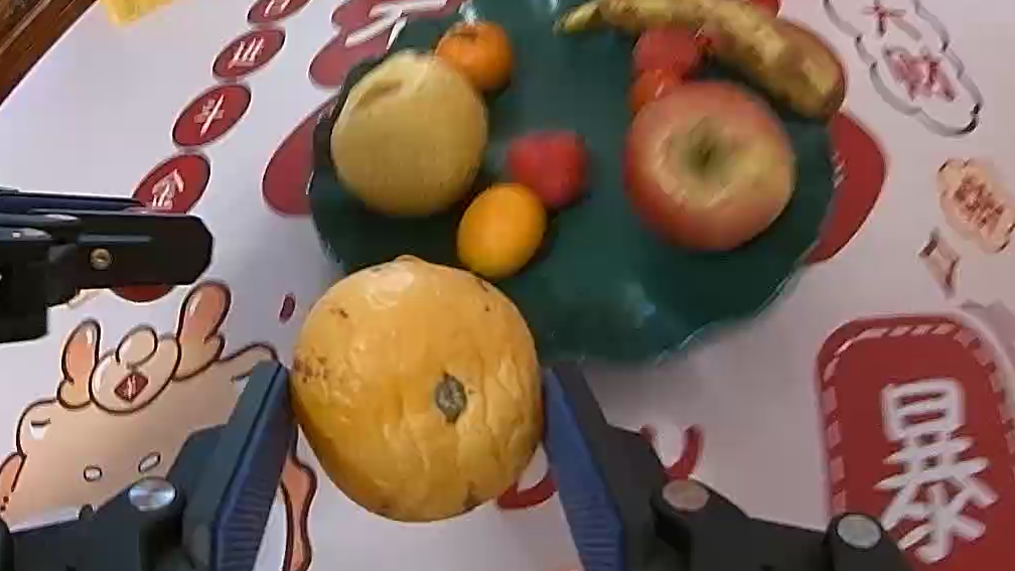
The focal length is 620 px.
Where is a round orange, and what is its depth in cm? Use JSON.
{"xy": [477, 46], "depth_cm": 30.0}
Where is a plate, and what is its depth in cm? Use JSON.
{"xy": [606, 287], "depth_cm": 22.9}
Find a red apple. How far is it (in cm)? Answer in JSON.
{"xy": [707, 151], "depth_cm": 19.7}
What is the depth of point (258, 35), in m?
0.441
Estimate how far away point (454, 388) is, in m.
0.110
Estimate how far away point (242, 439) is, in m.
0.092
